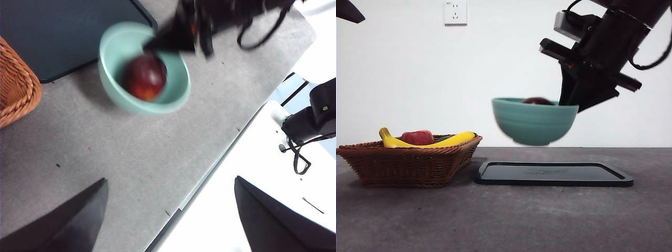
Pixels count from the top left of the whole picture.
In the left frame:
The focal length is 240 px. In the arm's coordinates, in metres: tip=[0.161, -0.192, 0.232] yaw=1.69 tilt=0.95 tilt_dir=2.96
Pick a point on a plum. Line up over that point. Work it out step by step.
Plum: at (146, 77)
Going straight down, the gripper lands at: (107, 234)
Gap right in the image: about 0.013 m
Gap up in the image: about 0.185 m
Image right, in the arm's axes = (cos(yaw), sin(yaw)) = (cos(1.69), sin(1.69)) = (-0.119, 0.993)
Image up, in the arm's axes = (-sin(yaw), cos(yaw)) = (-0.993, -0.119)
Move = gap right * image right + gap up * image up = 0.013 * (-0.119, 0.993) + 0.185 * (-0.993, -0.119) = (-0.185, -0.009) m
Target = tip + move = (0.161, -0.192) + (-0.185, -0.009) = (-0.024, -0.201) m
Distance to move = sqrt((-0.185)^2 + (-0.009)^2) = 0.185 m
Lined up before the move (within 0.02 m)? 0.185 >= 0.02, so no
